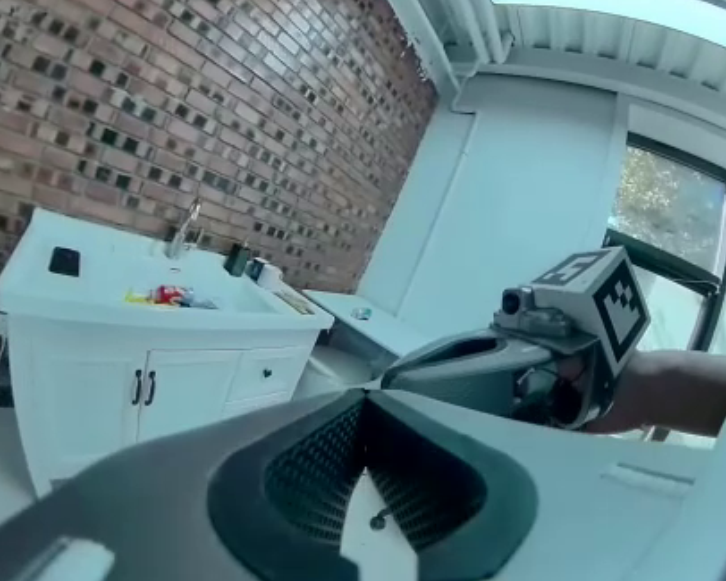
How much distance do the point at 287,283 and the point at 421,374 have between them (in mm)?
1402

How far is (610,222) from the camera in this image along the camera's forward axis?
132.8cm

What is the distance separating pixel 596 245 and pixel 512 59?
57.08 inches

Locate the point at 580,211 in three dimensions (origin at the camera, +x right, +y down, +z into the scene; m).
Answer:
(1.273, -0.434, 1.282)

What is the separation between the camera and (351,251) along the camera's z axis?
70.98 inches

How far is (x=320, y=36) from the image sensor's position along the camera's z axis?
916mm

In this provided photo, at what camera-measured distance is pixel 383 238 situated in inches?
77.83

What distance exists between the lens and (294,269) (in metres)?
1.473

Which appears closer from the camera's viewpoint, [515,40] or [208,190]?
[208,190]

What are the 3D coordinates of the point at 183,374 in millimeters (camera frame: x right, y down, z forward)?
(-509, 249, 685)

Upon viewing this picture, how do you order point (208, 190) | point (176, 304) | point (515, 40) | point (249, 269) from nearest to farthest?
point (176, 304) < point (208, 190) < point (249, 269) < point (515, 40)

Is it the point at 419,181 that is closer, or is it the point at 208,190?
the point at 208,190

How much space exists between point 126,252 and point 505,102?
2.345 meters

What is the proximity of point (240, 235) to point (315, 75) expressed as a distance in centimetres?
81.7

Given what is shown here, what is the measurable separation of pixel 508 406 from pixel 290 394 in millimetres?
1109

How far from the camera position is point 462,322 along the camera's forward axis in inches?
63.59

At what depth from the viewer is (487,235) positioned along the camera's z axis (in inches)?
62.05

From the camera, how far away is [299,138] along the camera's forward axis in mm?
1121

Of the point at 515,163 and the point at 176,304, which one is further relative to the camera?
the point at 515,163

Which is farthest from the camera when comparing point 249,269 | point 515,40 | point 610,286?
point 515,40

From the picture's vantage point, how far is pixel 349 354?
168.3cm

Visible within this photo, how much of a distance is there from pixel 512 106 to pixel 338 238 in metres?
1.567

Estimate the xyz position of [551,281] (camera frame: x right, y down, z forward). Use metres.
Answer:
(0.143, -0.004, 0.180)
